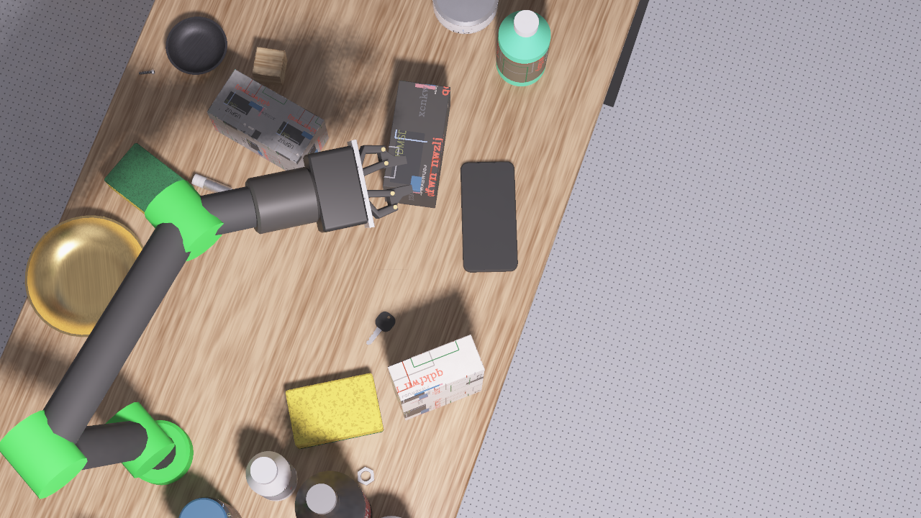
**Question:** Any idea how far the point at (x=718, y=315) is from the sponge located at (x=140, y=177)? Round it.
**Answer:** 1.1 meters.

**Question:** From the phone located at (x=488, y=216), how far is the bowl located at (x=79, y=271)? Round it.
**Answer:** 0.5 meters.

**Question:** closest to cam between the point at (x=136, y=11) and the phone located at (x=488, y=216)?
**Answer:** The phone located at (x=488, y=216).

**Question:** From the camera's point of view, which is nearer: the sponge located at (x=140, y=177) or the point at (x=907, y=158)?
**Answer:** The sponge located at (x=140, y=177).

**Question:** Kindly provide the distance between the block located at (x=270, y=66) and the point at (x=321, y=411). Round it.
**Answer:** 0.4 meters.

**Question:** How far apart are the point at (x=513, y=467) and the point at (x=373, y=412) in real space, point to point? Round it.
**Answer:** 0.8 meters.

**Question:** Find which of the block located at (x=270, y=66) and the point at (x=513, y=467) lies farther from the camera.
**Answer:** The point at (x=513, y=467).

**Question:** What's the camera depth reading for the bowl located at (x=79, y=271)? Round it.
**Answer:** 1.9 meters.

